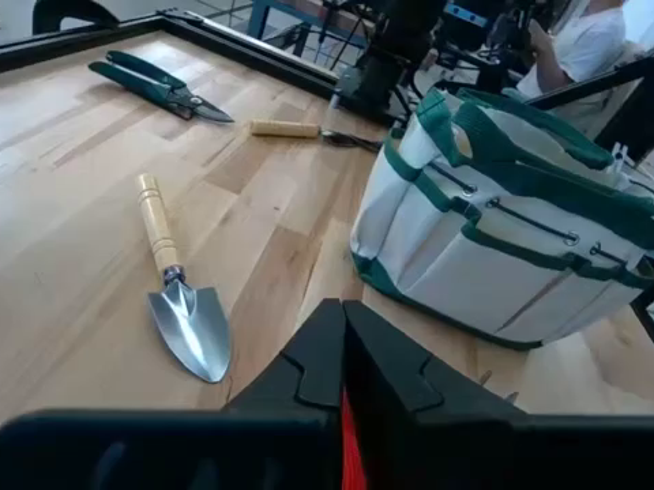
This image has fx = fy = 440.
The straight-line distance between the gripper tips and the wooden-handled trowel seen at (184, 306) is 18.3 cm.
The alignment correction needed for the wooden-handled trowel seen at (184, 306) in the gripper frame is 8.1 cm left and 7.1 cm down.
